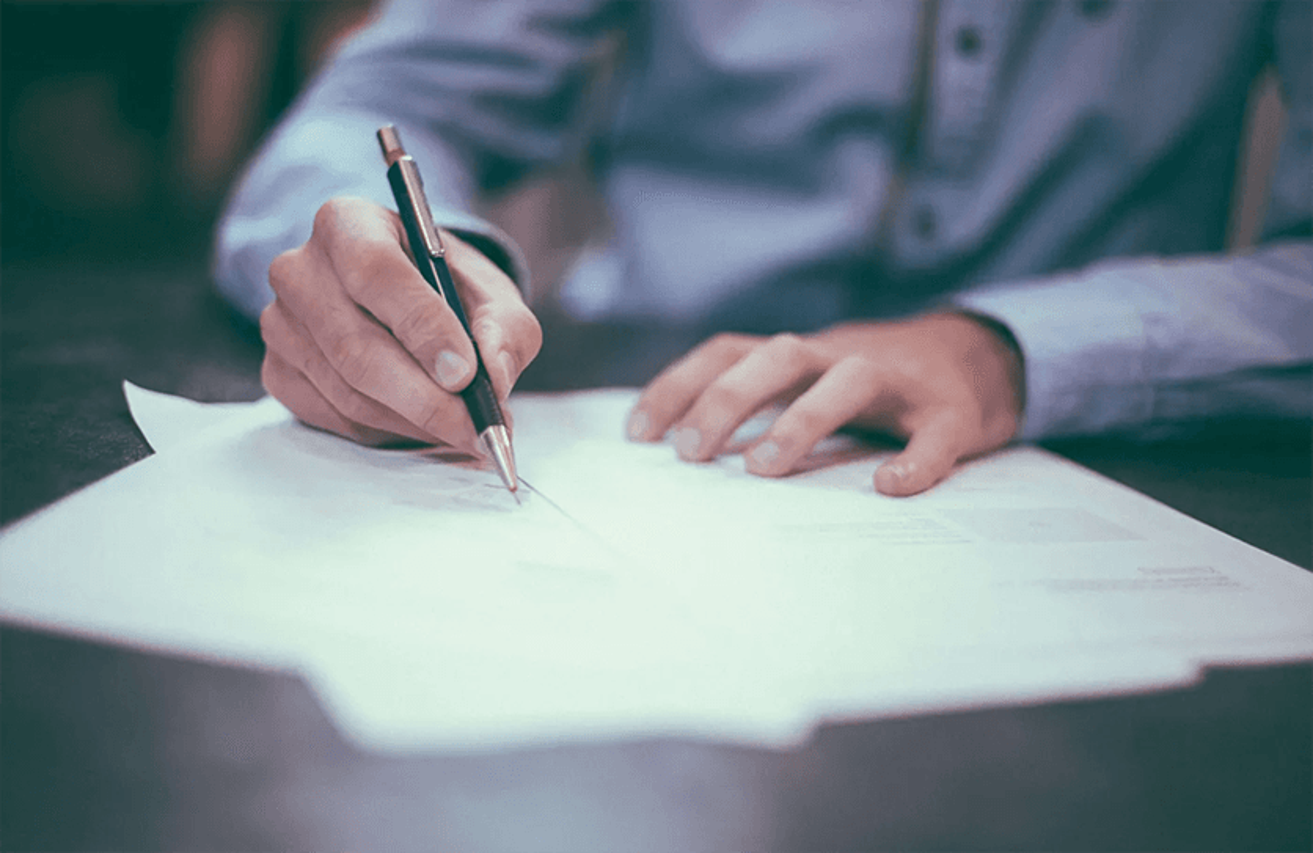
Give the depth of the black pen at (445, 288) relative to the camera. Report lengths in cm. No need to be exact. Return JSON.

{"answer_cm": 35}

